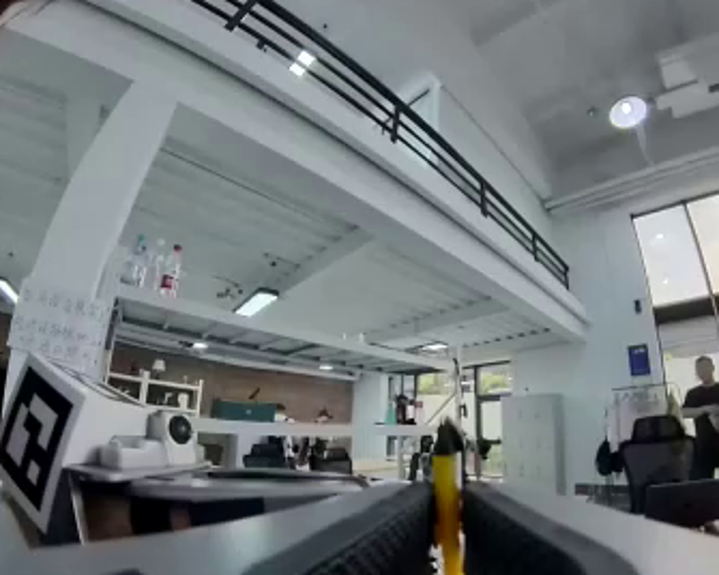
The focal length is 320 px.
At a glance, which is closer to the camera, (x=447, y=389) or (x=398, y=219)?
(x=398, y=219)

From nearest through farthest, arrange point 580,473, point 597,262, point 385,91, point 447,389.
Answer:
1. point 385,91
2. point 580,473
3. point 597,262
4. point 447,389

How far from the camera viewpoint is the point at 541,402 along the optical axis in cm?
406.3

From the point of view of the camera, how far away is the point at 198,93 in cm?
148.8

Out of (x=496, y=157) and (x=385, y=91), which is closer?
(x=385, y=91)

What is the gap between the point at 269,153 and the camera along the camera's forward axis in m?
1.70

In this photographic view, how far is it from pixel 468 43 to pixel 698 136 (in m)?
4.03

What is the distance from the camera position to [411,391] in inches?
275.52

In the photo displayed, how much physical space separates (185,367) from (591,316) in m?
7.21

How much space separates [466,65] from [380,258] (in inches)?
135.77

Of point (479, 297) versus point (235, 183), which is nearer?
point (235, 183)

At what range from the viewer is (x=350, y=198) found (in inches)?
77.52

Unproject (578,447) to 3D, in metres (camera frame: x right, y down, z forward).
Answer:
(3.121, 2.393, 3.690)

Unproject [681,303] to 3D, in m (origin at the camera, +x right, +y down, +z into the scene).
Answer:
(4.704, 0.156, 3.286)

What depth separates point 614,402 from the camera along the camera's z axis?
132.64 inches

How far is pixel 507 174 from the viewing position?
14.168 feet

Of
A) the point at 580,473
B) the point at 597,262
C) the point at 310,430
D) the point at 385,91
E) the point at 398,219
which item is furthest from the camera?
the point at 597,262

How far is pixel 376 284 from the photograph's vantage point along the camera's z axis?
142.27 inches

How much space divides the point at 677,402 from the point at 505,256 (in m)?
3.18

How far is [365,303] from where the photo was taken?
13.540 ft

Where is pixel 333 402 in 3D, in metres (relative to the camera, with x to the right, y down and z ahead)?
(-0.666, 2.643, 7.418)

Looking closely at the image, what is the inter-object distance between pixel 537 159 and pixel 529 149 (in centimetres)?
29.0

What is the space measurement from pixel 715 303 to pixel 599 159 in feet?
10.65
